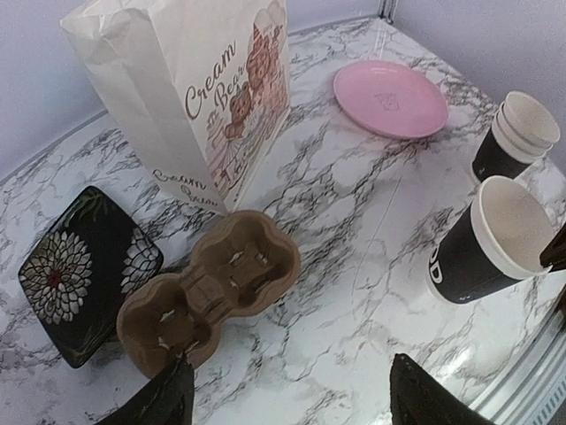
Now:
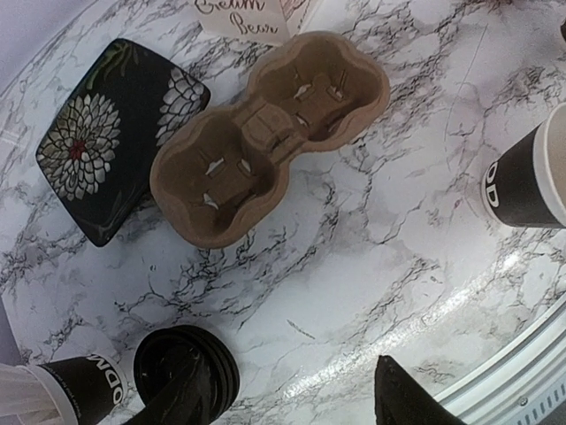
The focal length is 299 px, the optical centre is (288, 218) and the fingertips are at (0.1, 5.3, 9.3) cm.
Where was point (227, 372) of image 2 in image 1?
out of view
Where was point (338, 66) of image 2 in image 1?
[263, 238]
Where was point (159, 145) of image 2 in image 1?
[123, 293]
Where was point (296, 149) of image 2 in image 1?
[226, 313]
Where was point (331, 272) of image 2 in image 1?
[257, 401]
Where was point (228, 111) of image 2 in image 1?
[176, 278]
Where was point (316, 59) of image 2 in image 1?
[246, 232]
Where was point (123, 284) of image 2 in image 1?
[92, 398]
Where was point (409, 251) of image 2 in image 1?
[319, 386]
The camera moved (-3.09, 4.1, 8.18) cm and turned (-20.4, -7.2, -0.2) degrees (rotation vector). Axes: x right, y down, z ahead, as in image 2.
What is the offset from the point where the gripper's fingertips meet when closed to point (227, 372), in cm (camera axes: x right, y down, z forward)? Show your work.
Match in image 1: out of view, so can't triangulate
Depth by eye ≈ 22.3 cm
Right of the camera ≈ -5.1 cm
Down from the camera ≈ 12.8 cm
From the fingertips = (right, down, depth) - fingertips = (-5.1, 12.8, 22.3) - (0.1, 5.3, 9.3) = (-5.2, 7.5, 13.0) cm
Between the fingers? no
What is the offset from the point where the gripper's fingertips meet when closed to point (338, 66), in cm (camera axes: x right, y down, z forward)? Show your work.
Match in image 1: (263, 238)
Lens distortion: too large to triangulate
Depth by eye ≈ 24.0 cm
Right of the camera ≈ 4.4 cm
Down from the camera ≈ -13.5 cm
From the fingertips = (right, down, depth) - fingertips = (4.4, -13.5, 24.0) - (0.1, 5.3, 9.3) = (4.3, -18.8, 14.7) cm
Between the fingers? no
